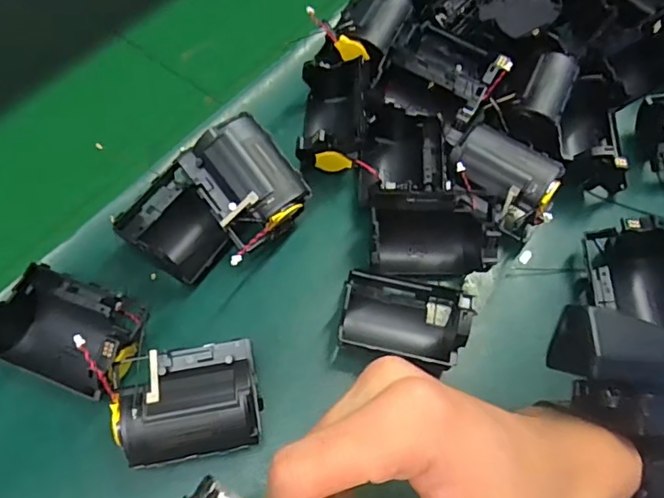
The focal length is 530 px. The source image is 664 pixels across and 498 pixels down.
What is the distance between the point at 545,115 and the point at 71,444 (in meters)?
0.340

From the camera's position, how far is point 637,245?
13.09 inches

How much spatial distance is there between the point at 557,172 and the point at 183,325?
9.55 inches

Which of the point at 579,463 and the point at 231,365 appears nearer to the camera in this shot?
the point at 579,463

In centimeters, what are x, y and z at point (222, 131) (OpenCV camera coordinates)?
(-6.3, -6.7, 30.5)

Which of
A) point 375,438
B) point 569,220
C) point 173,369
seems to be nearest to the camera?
point 375,438

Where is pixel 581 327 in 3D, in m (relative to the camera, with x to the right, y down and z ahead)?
(0.103, 0.032, 0.219)

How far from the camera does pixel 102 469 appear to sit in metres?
0.275

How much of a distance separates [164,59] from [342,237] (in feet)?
0.703

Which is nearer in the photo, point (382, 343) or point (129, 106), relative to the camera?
point (382, 343)

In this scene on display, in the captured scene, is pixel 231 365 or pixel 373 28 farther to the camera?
pixel 373 28

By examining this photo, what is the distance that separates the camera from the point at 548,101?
35.0 centimetres

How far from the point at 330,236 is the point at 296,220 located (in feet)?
0.083

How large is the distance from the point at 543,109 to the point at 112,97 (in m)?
0.308

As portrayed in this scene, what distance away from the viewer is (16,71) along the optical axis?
1.700 ft

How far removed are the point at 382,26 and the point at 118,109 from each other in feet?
0.662

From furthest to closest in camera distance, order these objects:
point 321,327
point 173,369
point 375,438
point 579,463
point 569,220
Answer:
point 569,220 > point 321,327 > point 173,369 > point 579,463 > point 375,438

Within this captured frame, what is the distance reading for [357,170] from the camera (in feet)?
1.172

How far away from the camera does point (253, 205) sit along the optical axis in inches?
12.06

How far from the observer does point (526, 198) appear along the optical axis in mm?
323

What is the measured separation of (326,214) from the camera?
349 mm

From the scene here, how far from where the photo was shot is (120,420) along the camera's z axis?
0.250 metres

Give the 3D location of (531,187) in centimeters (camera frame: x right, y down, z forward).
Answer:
(12.0, -3.7, 32.1)
